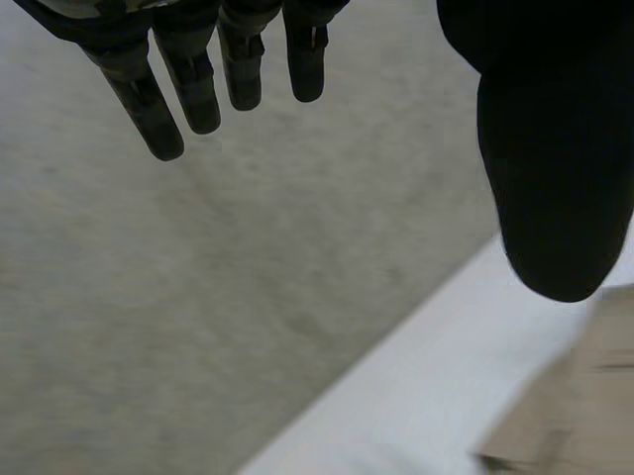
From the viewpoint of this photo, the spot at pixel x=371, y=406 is 46 centimeters away.
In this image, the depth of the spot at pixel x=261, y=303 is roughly 59 centimeters.
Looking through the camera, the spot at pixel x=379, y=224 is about 67 centimeters away.
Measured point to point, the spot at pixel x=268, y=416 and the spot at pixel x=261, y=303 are 16 centimeters apart.
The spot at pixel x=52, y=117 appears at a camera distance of 54 centimeters.
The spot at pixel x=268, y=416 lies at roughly 56 centimeters from the camera.
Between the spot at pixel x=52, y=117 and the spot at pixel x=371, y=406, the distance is 57 centimeters.
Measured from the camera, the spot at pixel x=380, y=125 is 71 centimeters away.
